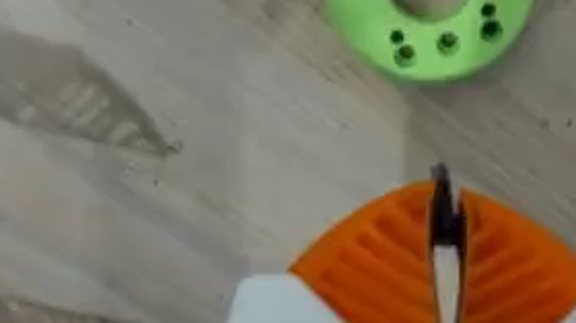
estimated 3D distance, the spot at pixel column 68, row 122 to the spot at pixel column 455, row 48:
18.9 centimetres.
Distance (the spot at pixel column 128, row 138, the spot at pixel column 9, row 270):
10.3 centimetres.
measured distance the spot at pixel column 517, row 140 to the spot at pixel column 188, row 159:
15.9 centimetres.
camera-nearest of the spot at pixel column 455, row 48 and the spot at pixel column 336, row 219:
The spot at pixel column 455, row 48.
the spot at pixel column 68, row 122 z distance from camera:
38.5 centimetres.
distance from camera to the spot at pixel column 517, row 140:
34.5 centimetres.
